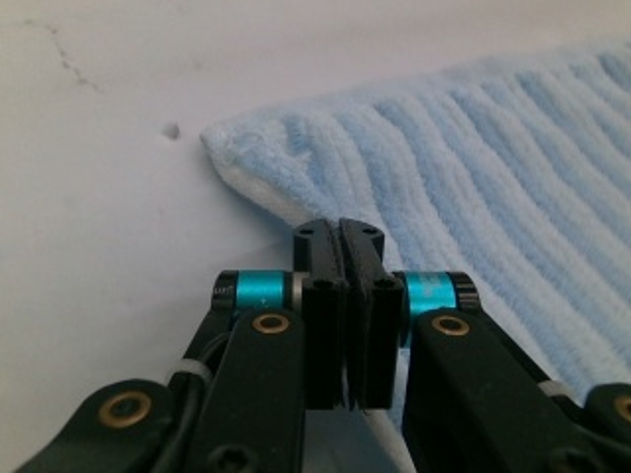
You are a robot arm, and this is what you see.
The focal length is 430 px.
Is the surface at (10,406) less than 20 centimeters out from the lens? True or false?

True.

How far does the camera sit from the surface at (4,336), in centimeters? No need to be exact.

9 centimeters.

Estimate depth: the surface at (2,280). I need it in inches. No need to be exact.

4 inches.

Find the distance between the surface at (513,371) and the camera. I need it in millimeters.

62 millimeters.

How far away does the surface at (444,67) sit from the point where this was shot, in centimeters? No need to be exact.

18 centimeters.

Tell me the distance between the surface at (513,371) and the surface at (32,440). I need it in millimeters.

90 millimeters.

